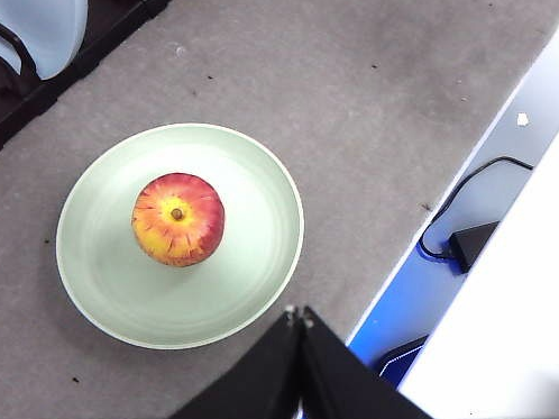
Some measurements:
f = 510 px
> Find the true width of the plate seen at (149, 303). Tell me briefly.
I'd put it at 201mm.
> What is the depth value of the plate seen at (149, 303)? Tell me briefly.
Maybe 415mm.
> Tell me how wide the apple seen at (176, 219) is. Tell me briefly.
69mm
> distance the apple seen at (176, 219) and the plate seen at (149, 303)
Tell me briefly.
I get 80mm.
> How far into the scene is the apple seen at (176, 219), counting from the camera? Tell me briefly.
Depth: 385mm.
